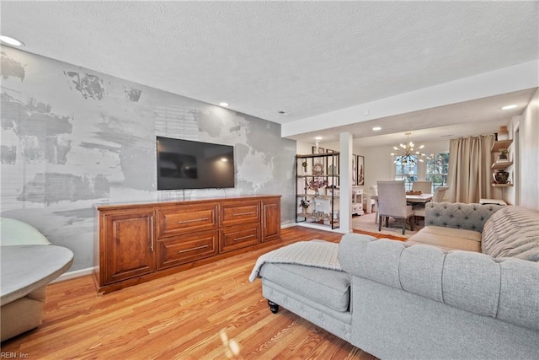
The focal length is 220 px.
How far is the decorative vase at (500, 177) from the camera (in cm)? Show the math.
Endpoints: (493, 176), (509, 176)
Physical size ~ 28.3 cm
Size in the image = 509 - 493 = 16 px
Distance from the camera = focal length * physical size / size in the image = 220 * 28.3 / 16 = 389.1 cm
